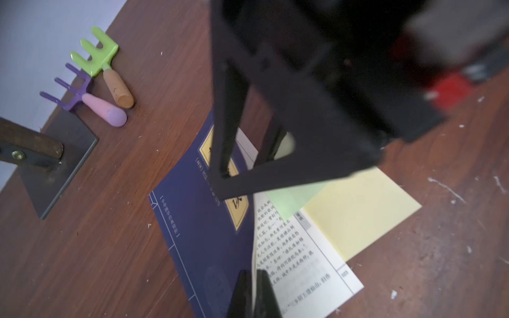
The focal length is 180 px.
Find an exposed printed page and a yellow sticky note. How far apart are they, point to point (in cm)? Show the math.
Exposed printed page: at (315, 282), depth: about 14.1 cm
Yellow sticky note: at (361, 204), depth: about 14.5 cm
Offset in the image plane: about 6.9 cm
Depth offset = 14.5 - 14.1 = 0.4 cm
Distance = sqrt(offset in the image plane^2 + depth offset^2) = sqrt(6.9^2 + 0.4^2) = 6.9 cm
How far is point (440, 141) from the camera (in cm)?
14.1
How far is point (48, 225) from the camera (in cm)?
26.3
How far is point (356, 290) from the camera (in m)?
0.133
